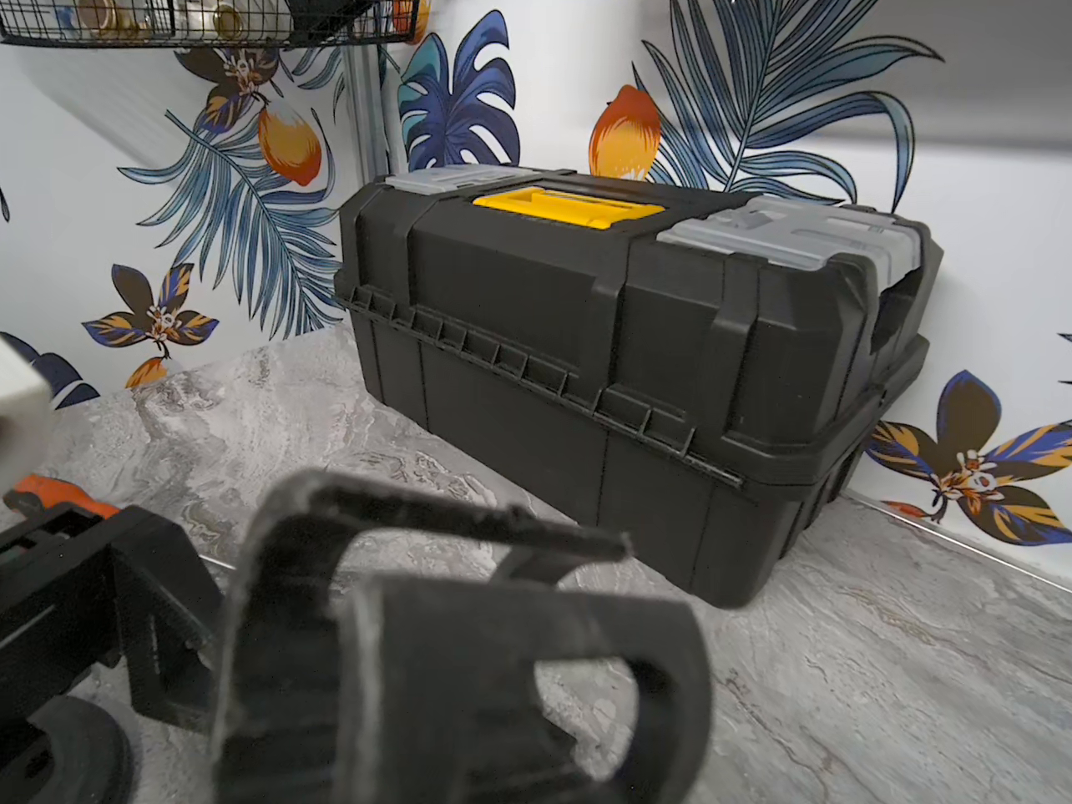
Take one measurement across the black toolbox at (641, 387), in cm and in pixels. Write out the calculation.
True size ≈ 40.9 cm
Opposite edges: (358, 352), (879, 418)
Size in pixels = √((879 − 358)² + (418 − 352)²) = 525 px
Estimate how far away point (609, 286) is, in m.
0.300
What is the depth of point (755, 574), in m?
0.321
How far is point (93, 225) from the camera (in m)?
0.592
